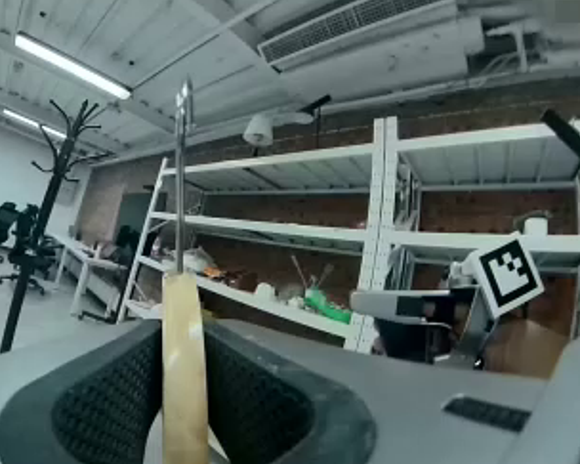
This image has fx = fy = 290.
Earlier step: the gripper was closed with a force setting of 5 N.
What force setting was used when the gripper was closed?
5 N
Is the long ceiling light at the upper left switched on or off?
The long ceiling light is switched on.
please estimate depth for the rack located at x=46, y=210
0.92 m
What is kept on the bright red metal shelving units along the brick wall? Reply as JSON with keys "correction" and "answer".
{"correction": "The shelving units are white, not red.", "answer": "Assorted items, including something bright green on a lower shelf."}
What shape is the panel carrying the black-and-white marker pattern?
The marker panel is square.
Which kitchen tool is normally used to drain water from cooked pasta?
A colander
